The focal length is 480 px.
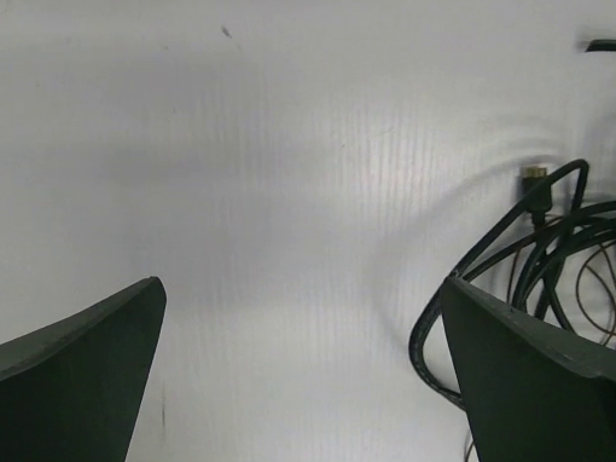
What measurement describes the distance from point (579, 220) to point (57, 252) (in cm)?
30.6

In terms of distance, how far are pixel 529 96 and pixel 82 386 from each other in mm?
271

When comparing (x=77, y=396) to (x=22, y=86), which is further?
(x=22, y=86)

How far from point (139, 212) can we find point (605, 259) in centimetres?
28.3

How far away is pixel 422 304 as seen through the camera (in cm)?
29.1

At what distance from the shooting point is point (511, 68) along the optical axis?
269 mm

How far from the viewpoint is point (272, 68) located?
10.28 inches

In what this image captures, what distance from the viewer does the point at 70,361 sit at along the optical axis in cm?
9.0

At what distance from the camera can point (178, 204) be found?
27.0cm

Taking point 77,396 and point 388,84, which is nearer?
point 77,396

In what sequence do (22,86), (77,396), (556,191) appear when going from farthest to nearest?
(556,191) > (22,86) > (77,396)

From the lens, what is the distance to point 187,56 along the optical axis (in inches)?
10.12

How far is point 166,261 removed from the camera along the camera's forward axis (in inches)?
10.84

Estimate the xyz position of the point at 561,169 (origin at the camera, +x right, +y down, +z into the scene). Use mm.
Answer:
(140, -34, 263)

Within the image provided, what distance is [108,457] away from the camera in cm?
10.7

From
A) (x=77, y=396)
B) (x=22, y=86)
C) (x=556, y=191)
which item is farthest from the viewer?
(x=556, y=191)

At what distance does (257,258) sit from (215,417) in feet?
0.354

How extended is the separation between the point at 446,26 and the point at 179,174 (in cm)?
17.2

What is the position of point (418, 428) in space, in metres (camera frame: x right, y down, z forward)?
(0.071, 0.130, 0.308)

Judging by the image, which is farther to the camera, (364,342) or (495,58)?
(364,342)

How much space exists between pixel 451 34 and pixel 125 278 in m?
0.234

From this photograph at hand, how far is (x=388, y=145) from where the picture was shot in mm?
272

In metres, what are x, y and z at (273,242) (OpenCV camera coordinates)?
(-0.022, 0.007, 0.278)
